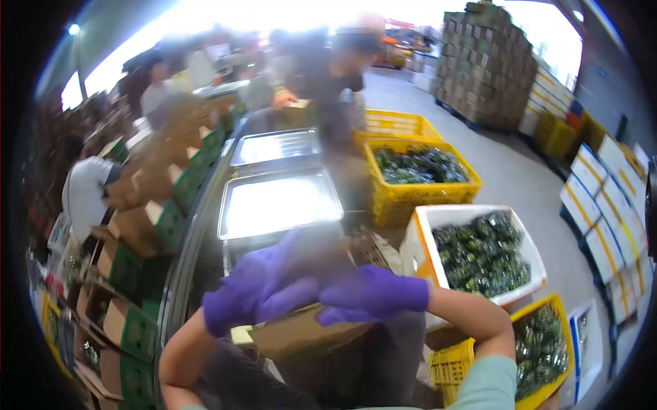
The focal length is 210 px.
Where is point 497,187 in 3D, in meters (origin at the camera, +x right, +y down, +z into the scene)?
(1.146, -0.160, 1.234)

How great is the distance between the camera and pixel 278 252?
247mm

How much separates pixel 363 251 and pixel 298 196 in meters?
0.289

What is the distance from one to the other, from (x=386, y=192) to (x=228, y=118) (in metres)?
0.867

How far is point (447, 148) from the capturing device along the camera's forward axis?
1099mm

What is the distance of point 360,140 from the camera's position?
109.1cm

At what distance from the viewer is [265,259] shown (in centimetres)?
23.4

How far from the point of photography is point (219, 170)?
0.798 metres

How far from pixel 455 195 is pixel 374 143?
19.04 inches

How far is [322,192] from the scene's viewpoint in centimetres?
60.4

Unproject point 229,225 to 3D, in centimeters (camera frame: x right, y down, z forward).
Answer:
(-29.7, 4.2, 49.8)

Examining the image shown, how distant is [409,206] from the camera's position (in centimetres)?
93.2

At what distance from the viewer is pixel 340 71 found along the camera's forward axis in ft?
3.227

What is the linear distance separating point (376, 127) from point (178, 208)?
1.383m

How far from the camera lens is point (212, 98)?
0.851 m

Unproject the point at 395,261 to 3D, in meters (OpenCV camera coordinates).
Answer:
(0.251, 0.246, 0.948)
